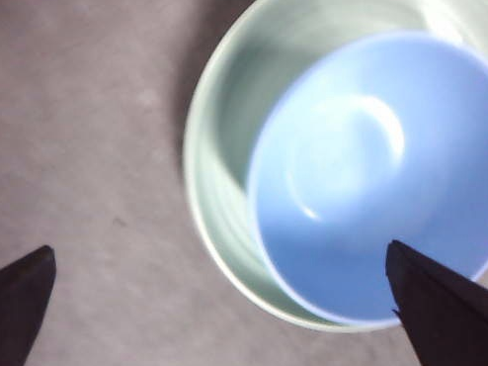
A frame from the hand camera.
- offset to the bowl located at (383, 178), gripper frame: 9.1 cm right / 3.6 cm down / 13.0 cm forward
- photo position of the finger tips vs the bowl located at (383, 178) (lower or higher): lower
